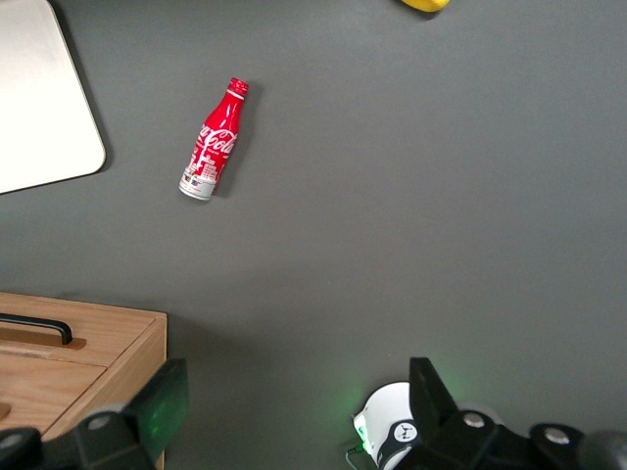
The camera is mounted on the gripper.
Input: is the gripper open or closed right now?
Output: The gripper is open, with a wide gap between its two fingers.
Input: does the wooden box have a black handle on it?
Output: Yes, there's a black handle on the wooden box.
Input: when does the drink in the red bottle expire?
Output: Can't tell the expiry date from this photo.
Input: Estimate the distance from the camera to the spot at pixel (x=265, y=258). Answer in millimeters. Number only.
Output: 655
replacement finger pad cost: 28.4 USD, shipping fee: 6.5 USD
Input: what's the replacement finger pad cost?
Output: The replacement finger pad costs 28.4 USD.
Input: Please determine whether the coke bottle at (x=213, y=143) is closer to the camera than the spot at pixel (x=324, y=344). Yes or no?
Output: Yes
